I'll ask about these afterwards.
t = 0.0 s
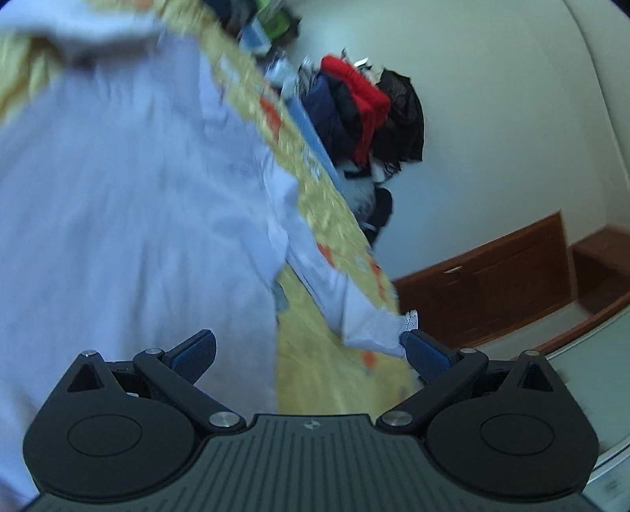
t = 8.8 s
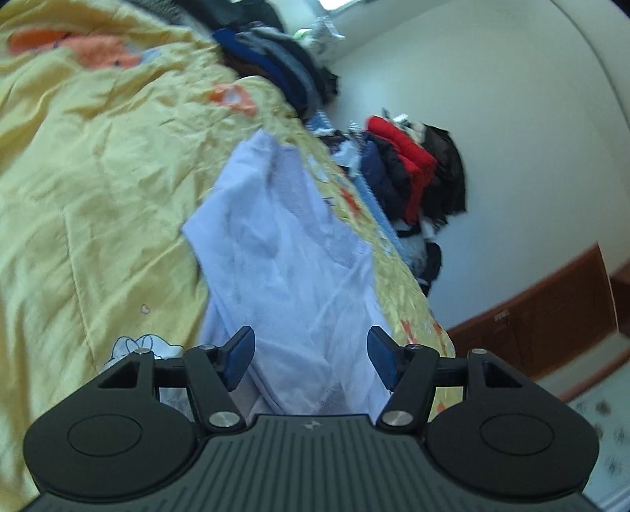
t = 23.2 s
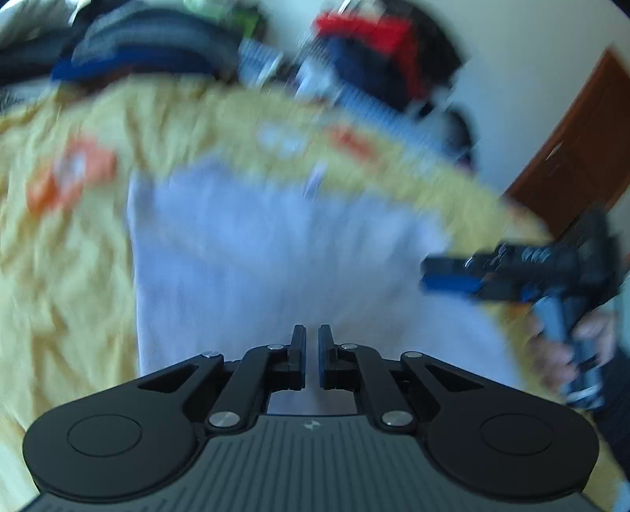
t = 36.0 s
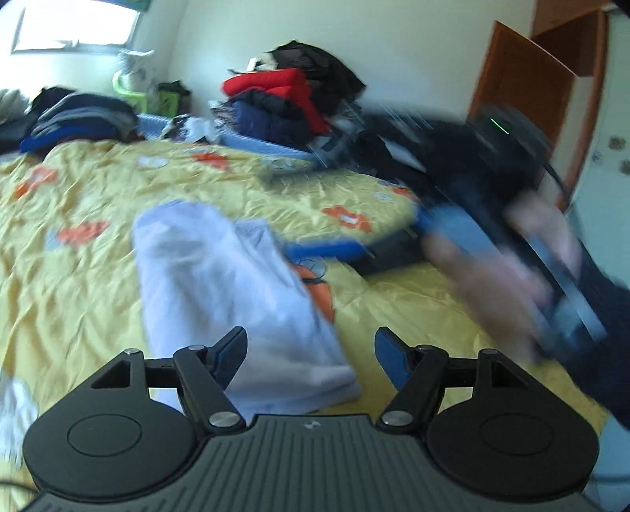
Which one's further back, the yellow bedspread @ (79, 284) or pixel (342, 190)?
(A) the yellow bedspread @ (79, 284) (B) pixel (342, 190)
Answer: B
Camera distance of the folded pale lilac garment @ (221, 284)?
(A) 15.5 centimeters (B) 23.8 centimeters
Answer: B
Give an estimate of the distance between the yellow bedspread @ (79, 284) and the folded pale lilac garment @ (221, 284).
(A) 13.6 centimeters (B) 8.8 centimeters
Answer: A
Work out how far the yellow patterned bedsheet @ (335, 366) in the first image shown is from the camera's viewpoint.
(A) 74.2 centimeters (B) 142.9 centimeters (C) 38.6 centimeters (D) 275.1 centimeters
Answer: C
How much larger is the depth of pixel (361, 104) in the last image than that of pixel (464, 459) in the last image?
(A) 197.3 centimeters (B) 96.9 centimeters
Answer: A
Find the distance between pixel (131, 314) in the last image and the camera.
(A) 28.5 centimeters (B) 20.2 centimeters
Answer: B
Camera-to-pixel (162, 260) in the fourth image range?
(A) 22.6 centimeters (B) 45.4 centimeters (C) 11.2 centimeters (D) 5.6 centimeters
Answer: A
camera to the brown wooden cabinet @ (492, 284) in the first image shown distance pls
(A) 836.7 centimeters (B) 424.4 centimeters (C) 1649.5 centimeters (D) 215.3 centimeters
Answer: D
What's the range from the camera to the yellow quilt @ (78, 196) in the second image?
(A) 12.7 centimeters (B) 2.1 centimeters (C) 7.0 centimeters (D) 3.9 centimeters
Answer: A
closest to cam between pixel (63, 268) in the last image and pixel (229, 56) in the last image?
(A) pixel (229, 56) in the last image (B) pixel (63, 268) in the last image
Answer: B
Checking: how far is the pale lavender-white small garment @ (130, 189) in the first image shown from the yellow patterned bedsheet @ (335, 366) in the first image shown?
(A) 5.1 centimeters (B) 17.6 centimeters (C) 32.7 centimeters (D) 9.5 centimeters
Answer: C
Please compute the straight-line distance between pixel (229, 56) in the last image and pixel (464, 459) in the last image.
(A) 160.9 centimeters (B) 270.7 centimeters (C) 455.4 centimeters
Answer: B
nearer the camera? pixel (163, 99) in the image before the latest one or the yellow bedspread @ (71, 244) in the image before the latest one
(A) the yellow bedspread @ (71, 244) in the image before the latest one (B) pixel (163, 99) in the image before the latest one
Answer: A
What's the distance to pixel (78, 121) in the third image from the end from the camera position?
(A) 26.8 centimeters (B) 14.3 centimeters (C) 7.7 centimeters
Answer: B
